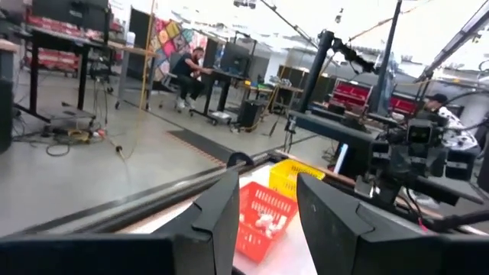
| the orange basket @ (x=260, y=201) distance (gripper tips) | 40 cm. |
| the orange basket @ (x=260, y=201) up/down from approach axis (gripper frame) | 23 cm down. |
